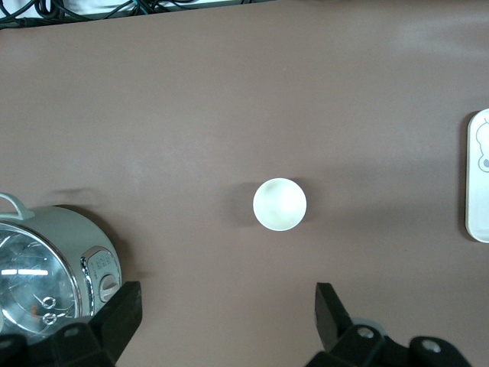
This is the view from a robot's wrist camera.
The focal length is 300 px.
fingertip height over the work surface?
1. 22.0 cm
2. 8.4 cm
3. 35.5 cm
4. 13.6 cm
3. 35.5 cm
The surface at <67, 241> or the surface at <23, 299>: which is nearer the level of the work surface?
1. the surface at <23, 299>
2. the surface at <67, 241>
1. the surface at <23, 299>
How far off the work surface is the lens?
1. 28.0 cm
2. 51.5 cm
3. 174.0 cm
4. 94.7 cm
2. 51.5 cm
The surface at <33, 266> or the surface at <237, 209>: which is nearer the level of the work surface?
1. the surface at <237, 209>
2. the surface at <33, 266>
1. the surface at <237, 209>
